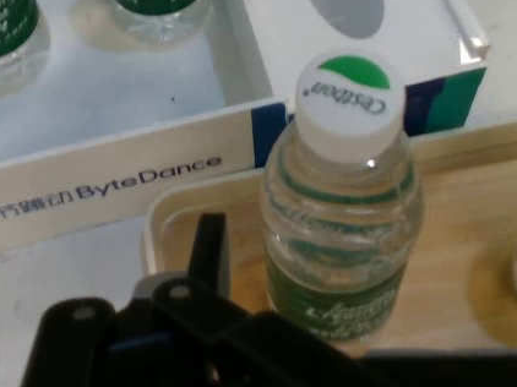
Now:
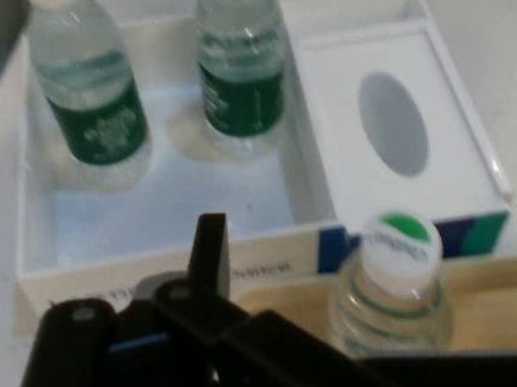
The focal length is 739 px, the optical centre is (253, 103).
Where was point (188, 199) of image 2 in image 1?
[98, 94]
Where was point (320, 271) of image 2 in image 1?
[257, 162]
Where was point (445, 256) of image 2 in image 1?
[409, 134]
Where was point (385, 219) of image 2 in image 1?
[326, 65]
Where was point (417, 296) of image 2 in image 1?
[371, 165]
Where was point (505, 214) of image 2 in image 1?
[479, 72]
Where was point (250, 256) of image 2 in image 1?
[171, 150]
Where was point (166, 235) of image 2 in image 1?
[73, 140]
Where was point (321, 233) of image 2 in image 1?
[254, 112]
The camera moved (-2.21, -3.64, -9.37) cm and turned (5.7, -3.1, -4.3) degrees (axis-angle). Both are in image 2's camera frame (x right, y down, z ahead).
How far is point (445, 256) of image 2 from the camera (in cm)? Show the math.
In image 1: (409, 134)
Lens distortion: small
Corrected for the turn = (409, 134) rotated by (-5.7, 3.1, 4.3) degrees = (447, 223)
Shift in y = 223 - 256 = -33 px
Pixels from centre = 223 - 103 = 120 px
Depth = (focal length * move down - pixels from centre * move ahead) / shift = (739 * (-3.64) - 120 * (-9.37)) / (-33) = (-2689.96 - (-1124.4)) / (-33) = -1565.56 / (-33) = 47.4 cm
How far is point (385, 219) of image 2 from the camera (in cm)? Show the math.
In image 1: (326, 65)
Lens distortion: small
Corrected for the turn = (326, 65) rotated by (-5.7, 3.1, 4.3) degrees = (367, 146)
Shift in y = 146 - 219 = -73 px
Pixels from centre = 146 - 103 = 43 px
Depth = (focal length * move down - pixels from centre * move ahead) / shift = (739 * (-3.64) - 43 * (-9.37)) / (-73) = (-2689.96 - (-402.91)) / (-73) = -2287.05 / (-73) = 31.3 cm
